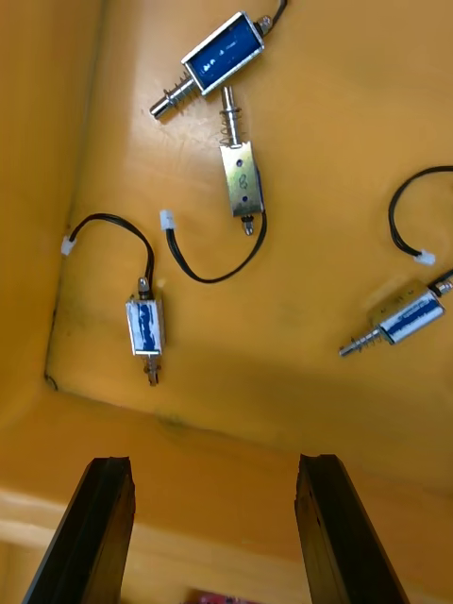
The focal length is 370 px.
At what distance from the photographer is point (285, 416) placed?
21.3 centimetres

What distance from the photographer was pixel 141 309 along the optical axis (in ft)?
0.591

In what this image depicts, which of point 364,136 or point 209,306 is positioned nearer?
point 364,136

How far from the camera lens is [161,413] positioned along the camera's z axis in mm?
216

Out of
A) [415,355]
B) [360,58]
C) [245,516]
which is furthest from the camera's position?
[415,355]

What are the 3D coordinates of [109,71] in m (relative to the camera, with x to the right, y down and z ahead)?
(-0.047, -0.097, 0.160)

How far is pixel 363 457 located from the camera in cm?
22.0

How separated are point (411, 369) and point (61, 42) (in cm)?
22.2

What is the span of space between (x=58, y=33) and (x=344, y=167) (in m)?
0.128

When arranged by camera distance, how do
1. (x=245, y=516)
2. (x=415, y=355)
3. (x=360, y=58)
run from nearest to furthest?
(x=360, y=58) < (x=245, y=516) < (x=415, y=355)

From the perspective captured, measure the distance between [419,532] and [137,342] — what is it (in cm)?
18.0

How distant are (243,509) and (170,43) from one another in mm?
215

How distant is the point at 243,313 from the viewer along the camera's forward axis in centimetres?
19.4

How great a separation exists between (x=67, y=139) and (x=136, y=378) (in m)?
0.127

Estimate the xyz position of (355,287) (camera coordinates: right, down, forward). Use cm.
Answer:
(7.0, -0.3, 18.7)

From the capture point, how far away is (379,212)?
0.175m

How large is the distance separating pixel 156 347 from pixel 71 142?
0.340ft

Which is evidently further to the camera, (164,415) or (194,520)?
(164,415)

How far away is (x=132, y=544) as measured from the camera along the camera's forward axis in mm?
162

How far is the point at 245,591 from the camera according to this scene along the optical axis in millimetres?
168

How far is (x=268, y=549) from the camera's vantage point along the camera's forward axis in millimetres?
163

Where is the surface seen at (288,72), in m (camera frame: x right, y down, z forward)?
(0.030, -0.095, 0.158)
